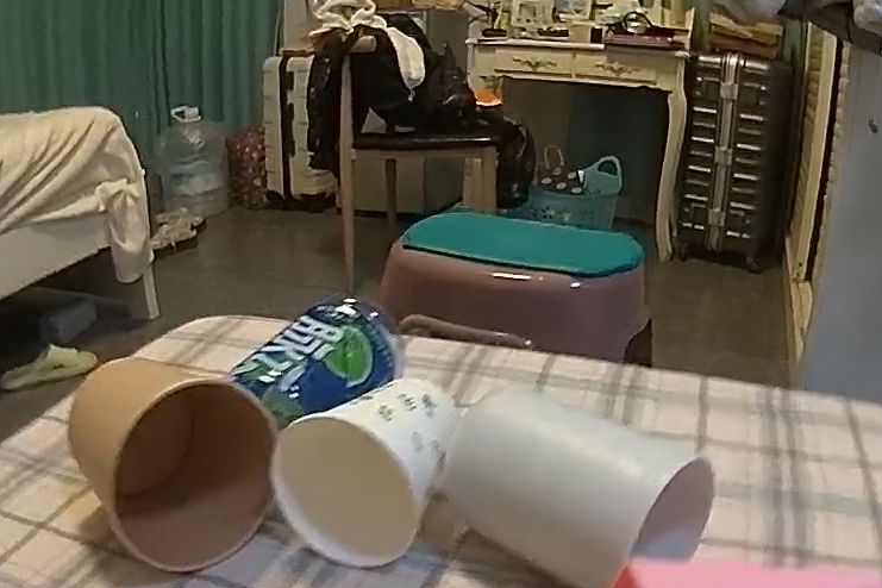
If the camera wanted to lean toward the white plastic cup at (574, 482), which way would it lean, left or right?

right

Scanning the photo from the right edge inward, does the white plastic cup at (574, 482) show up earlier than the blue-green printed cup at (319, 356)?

yes

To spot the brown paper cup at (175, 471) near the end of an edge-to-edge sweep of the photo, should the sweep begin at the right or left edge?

right

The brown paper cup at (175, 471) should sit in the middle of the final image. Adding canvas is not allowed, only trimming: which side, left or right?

right

